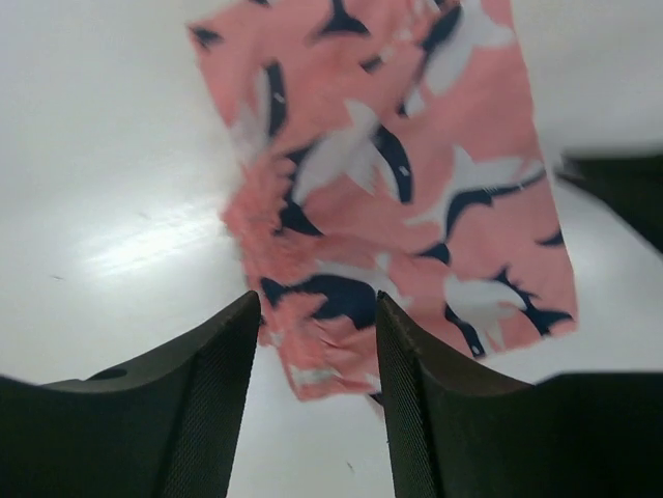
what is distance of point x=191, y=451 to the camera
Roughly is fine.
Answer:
The depth is 3 in.
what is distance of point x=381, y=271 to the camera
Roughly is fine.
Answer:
The depth is 13 in.
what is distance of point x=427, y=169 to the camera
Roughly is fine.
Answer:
The depth is 13 in.
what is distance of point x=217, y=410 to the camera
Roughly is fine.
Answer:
The depth is 4 in.
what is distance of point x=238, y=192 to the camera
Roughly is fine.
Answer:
The depth is 12 in.
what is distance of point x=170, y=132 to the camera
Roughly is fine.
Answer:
The depth is 12 in.
